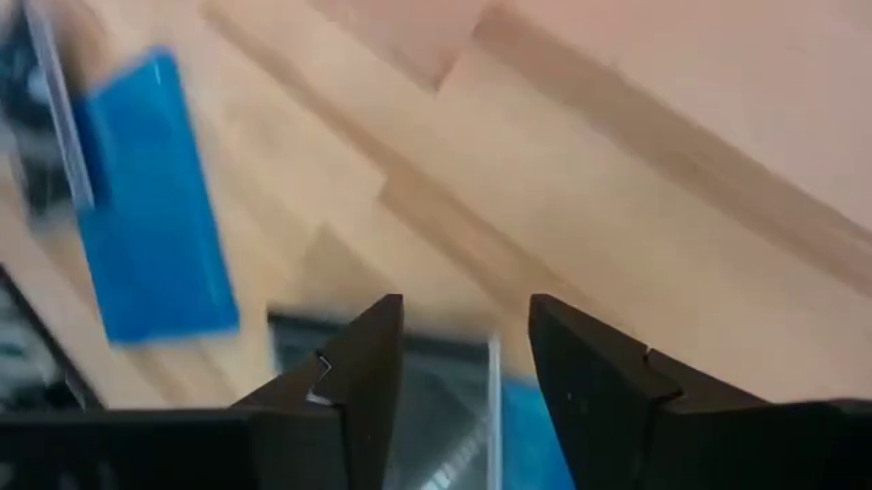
What forward advance puts the fingertips level with the blue case located at 150,233?
a: 0.096 m
b: 0.173 m
Answer: b
To center the gripper on the blue case located at 150,233, go left or right?
a: left
b: right
Answer: a
